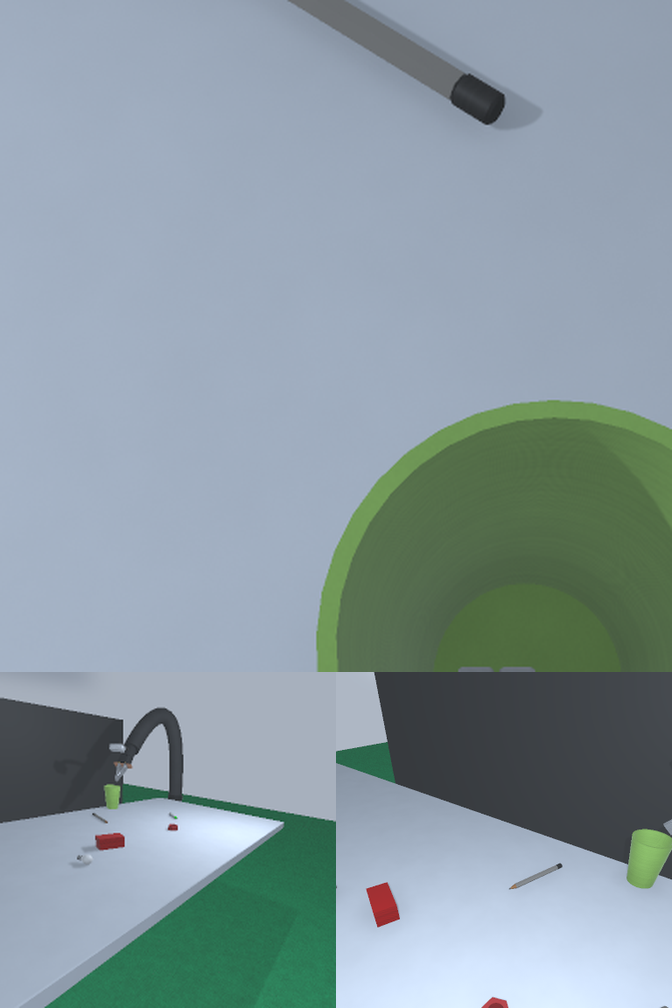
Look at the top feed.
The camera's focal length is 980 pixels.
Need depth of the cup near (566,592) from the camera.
23.8 centimeters

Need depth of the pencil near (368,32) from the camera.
30.7 centimeters

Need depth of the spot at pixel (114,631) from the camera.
25.4 centimeters

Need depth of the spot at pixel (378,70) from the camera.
31.3 centimeters

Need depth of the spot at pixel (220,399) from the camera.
27.6 centimeters

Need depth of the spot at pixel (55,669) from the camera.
25.3 centimeters

